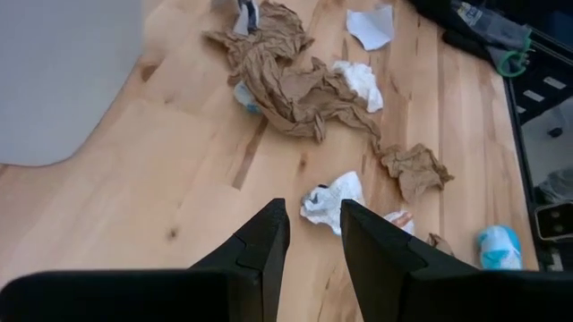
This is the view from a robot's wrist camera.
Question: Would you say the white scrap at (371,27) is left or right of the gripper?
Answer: right

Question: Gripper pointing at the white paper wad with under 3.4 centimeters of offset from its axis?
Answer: Nope

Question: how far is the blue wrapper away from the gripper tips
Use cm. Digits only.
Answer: 29.9

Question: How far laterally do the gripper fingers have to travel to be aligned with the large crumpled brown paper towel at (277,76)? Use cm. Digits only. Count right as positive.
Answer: -2.2

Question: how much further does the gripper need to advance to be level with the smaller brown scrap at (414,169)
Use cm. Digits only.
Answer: 22.3

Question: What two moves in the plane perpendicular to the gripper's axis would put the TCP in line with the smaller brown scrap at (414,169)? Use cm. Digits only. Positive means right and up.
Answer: [13.8, -6.7]

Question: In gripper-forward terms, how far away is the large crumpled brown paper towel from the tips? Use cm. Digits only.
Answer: 21.3

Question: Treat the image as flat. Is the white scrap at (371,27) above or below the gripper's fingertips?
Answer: Above

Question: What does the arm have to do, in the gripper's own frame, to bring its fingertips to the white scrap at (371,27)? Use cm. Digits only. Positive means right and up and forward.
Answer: [11.9, 10.4, 40.9]

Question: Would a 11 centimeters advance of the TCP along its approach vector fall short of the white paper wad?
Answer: Yep

